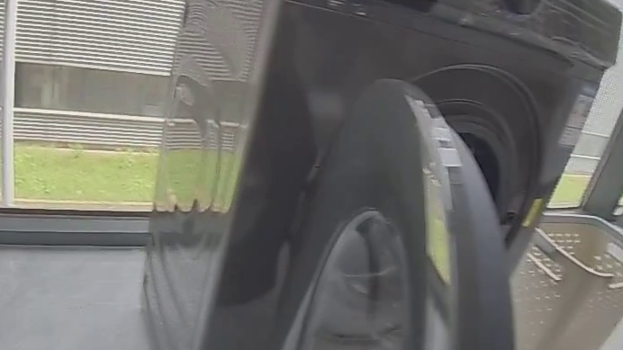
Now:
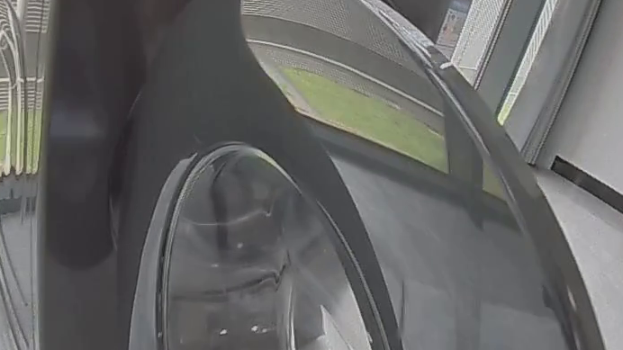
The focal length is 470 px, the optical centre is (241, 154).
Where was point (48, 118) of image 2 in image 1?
[243, 175]
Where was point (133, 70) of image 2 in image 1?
[313, 142]
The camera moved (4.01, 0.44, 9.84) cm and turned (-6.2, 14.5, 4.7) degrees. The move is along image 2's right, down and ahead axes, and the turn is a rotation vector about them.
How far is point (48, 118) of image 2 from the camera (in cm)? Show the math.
Same point in image 1: (243, 175)
Lens distortion: too large to triangulate
Depth ≈ 37.4 cm
